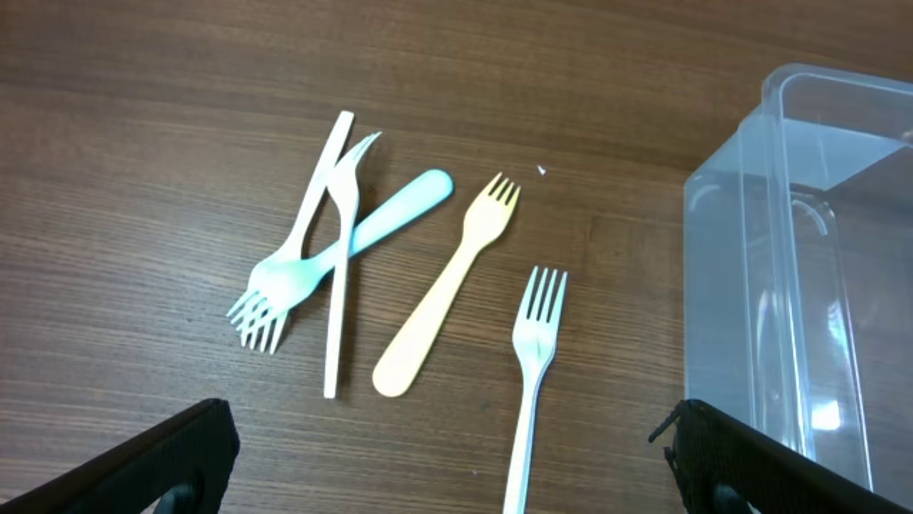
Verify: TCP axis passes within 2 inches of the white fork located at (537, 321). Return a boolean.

false

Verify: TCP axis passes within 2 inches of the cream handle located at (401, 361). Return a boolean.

false

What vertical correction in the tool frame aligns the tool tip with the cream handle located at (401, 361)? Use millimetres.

down by 99 millimetres

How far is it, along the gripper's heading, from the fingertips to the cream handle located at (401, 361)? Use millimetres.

around 143 millimetres

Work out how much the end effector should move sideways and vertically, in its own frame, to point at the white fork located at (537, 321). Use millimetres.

right by 49 millimetres, down by 87 millimetres

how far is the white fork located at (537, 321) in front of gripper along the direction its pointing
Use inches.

around 6.5 inches

